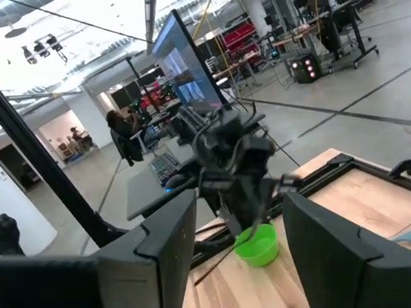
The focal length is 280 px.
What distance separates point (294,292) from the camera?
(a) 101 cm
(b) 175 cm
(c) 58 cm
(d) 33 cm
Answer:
c
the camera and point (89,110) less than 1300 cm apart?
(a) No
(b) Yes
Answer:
b
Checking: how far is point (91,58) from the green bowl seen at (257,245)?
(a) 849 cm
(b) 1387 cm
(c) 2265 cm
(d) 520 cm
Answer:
d
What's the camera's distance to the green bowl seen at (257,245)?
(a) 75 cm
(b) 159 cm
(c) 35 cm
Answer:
a
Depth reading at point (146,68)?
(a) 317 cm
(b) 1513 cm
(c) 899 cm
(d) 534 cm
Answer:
d
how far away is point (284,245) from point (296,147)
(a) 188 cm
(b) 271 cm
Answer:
b
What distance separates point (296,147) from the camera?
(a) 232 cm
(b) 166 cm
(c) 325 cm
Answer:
c
